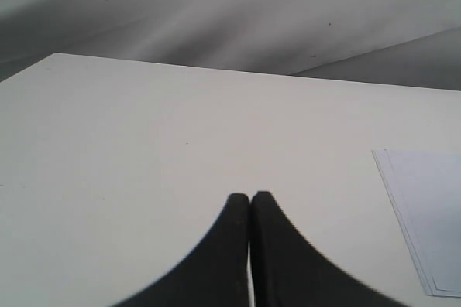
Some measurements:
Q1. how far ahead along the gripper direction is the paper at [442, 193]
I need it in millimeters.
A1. 273 mm

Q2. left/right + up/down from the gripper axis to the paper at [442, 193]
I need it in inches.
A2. 8.4 in right / 5.5 in down

